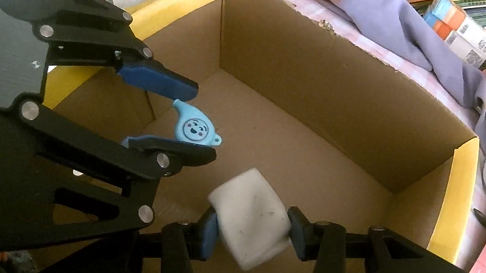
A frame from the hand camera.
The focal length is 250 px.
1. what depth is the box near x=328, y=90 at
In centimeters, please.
19.7
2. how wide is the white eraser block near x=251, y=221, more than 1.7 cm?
Yes.
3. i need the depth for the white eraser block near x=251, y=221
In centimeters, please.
12.9
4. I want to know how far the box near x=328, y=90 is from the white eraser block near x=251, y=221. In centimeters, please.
12.7
